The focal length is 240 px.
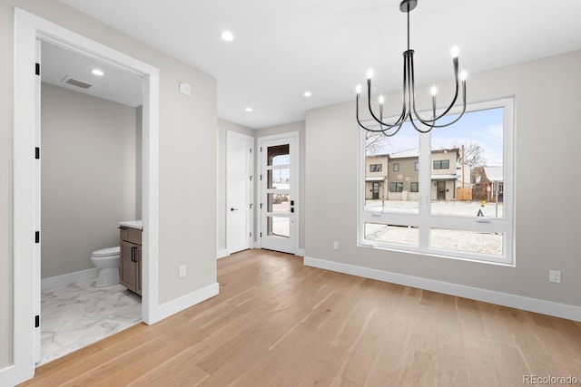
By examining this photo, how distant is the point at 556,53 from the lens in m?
2.45

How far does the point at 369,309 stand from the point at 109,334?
2515mm

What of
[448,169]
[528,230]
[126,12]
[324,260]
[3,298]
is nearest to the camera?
[3,298]

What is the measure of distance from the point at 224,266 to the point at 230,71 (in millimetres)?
3023

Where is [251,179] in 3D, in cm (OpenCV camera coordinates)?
(-87, -31, 538)

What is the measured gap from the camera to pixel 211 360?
1808mm

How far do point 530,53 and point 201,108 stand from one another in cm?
354

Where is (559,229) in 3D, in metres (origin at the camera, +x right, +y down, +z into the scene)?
(2.78, 0.37, 2.46)

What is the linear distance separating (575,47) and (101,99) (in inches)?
228

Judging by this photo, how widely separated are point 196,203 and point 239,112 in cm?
221

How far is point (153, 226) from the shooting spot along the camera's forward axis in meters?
2.31

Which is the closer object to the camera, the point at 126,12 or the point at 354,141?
the point at 126,12

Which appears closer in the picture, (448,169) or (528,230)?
(528,230)

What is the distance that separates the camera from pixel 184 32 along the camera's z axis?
6.97ft

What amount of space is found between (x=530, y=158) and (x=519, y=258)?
111 centimetres

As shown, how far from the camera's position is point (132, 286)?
2801 millimetres

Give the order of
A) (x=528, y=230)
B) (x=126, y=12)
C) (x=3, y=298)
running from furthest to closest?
(x=528, y=230) > (x=126, y=12) > (x=3, y=298)

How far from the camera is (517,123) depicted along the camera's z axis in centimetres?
264

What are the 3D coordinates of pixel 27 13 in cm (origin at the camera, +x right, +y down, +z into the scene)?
(-178, -123, 162)

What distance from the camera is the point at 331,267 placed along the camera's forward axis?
12.7 feet

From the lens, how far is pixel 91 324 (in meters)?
2.26

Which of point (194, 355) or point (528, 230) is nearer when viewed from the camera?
point (194, 355)

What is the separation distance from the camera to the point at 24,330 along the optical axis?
1.60 m
